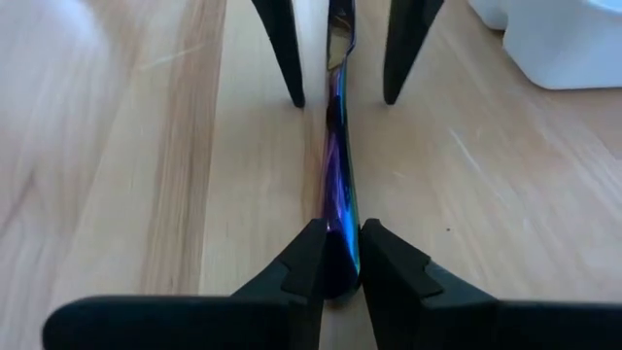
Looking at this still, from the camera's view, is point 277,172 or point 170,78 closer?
point 277,172

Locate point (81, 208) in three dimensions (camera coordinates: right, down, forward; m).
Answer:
(-0.085, 0.012, 0.114)

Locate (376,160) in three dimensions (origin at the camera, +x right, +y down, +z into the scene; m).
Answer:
(0.026, -0.007, 0.127)

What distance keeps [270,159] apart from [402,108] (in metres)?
0.066

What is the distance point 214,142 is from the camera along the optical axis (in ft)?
0.437

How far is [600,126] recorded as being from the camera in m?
0.141

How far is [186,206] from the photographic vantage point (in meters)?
0.115

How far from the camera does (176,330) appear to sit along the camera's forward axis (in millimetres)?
35

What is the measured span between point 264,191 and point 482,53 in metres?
0.142

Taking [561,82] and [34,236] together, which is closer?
[34,236]

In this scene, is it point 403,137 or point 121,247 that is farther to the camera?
point 403,137

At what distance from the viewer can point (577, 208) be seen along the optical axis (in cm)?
11.7

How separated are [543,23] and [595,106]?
48 millimetres

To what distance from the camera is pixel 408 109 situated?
145mm

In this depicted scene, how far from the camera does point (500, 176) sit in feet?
0.405

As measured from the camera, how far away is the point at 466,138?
0.134 meters

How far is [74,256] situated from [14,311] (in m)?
0.020

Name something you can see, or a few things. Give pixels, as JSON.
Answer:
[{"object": "utensil", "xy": [337, 156]}]
